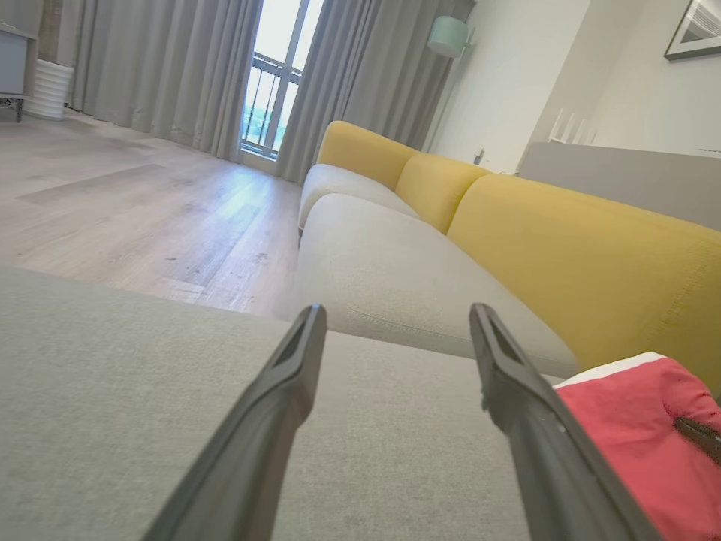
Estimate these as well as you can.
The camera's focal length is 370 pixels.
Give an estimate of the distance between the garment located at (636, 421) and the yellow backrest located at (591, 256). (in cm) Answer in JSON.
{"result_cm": 66.9}

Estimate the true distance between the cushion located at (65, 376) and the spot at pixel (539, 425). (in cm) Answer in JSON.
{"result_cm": 29.1}

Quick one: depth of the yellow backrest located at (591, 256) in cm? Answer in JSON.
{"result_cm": 83.2}

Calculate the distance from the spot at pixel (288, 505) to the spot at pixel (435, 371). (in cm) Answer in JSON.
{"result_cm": 24.0}

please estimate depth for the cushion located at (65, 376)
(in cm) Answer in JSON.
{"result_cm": 24.6}

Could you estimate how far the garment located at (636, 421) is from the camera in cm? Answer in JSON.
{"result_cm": 27.1}

